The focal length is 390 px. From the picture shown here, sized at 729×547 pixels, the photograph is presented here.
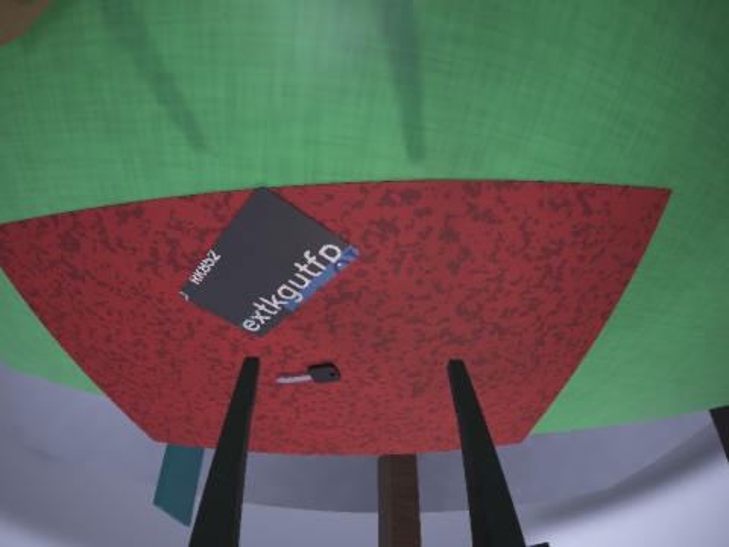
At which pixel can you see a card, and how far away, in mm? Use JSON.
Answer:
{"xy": [266, 265], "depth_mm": 176}

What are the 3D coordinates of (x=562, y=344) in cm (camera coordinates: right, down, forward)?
(13.0, 4.6, 22.8)

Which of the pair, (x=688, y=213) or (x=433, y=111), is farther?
(x=688, y=213)

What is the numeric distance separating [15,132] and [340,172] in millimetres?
154

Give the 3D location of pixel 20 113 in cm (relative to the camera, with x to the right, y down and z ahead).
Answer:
(-15.0, -7.1, 11.1)

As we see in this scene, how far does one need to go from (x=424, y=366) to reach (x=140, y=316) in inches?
7.02

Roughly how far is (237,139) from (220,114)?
0.038 feet

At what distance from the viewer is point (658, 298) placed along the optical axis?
0.20 meters

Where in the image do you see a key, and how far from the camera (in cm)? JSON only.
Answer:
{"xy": [315, 374], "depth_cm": 23.7}

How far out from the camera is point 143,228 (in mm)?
159

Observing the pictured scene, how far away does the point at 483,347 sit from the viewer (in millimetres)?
226

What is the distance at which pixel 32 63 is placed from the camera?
0.10m

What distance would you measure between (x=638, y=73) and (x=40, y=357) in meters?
0.44

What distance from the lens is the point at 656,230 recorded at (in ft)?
0.54

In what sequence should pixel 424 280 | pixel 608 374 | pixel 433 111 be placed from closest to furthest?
pixel 433 111, pixel 424 280, pixel 608 374

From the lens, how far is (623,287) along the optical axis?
0.19m

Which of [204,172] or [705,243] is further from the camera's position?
[705,243]

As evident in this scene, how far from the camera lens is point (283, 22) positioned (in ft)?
0.34

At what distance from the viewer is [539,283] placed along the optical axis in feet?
0.62
